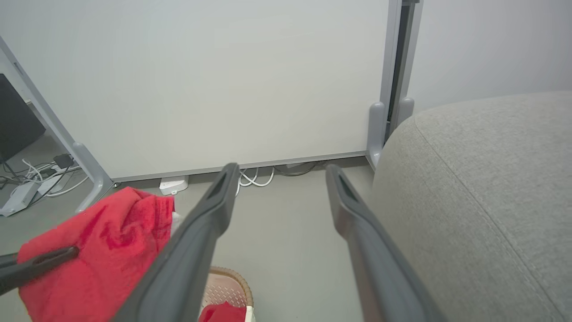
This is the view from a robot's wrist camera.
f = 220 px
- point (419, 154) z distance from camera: 28.6 centimeters
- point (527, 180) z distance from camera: 18.6 centimeters
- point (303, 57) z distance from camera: 52.9 centimeters
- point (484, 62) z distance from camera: 53.0 centimeters
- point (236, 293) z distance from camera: 38.0 centimeters
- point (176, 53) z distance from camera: 52.7 centimeters
